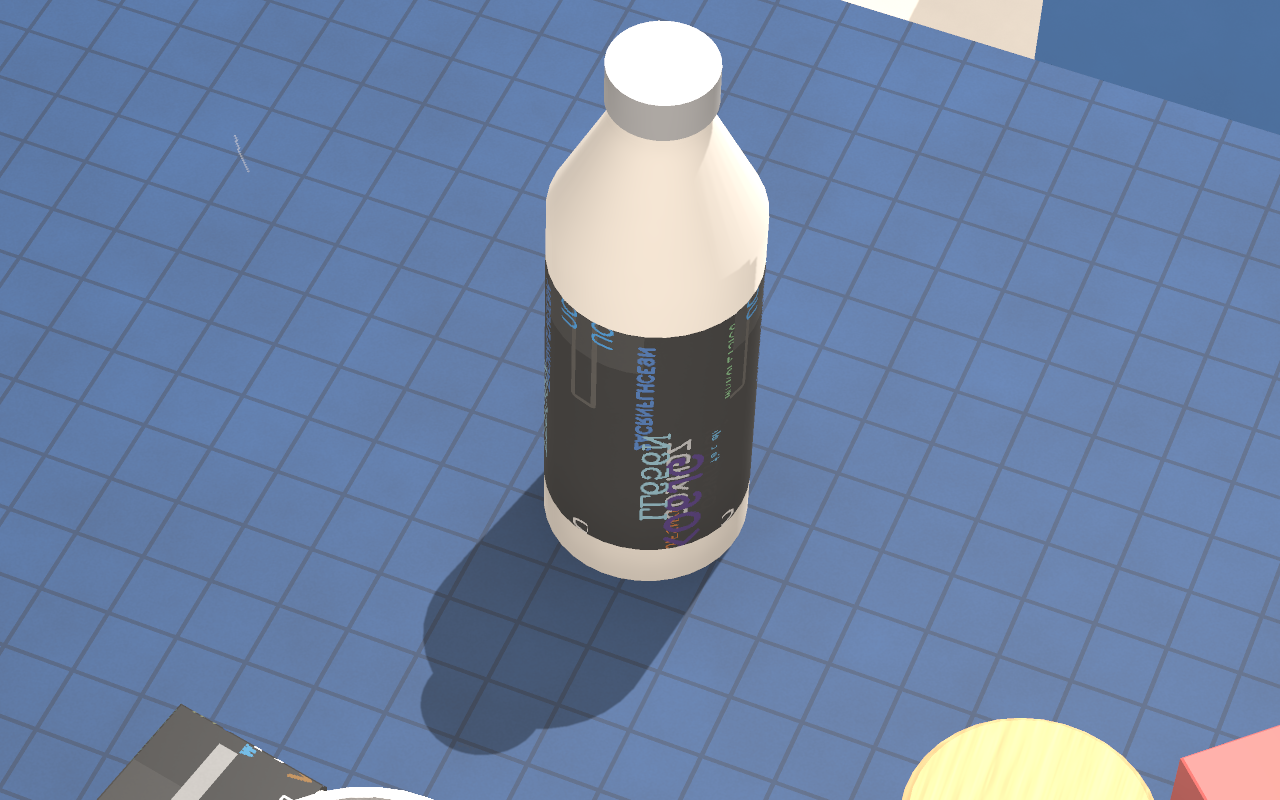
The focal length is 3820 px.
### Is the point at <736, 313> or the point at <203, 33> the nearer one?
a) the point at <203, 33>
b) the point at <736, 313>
b

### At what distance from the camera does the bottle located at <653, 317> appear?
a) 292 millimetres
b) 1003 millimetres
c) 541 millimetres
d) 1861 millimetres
b

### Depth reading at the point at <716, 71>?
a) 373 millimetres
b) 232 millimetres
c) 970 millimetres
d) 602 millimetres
c

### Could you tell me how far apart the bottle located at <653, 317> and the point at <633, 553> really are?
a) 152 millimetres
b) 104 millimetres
b

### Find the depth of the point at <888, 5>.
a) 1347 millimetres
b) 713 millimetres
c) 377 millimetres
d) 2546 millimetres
d

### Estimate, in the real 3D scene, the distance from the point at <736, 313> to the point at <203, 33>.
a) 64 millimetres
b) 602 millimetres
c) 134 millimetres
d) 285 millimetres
d

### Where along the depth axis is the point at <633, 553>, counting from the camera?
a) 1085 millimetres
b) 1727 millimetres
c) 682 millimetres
a

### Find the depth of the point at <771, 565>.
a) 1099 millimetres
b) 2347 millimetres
a

